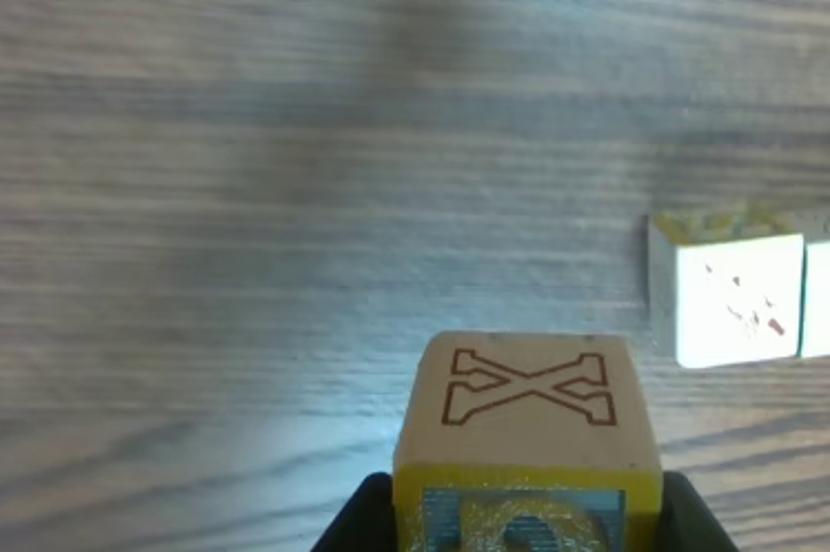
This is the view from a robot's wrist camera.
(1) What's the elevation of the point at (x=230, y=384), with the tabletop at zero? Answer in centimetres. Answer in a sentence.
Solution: Measured up from the tabletop, the point at (x=230, y=384) is at 0.0 cm.
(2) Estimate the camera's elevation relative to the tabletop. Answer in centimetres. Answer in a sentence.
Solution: The lens's height over the tabletop is 17.9 cm.
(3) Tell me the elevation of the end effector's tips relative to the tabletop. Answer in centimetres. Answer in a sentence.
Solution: The fingertips are 10.1 cm off the tabletop.
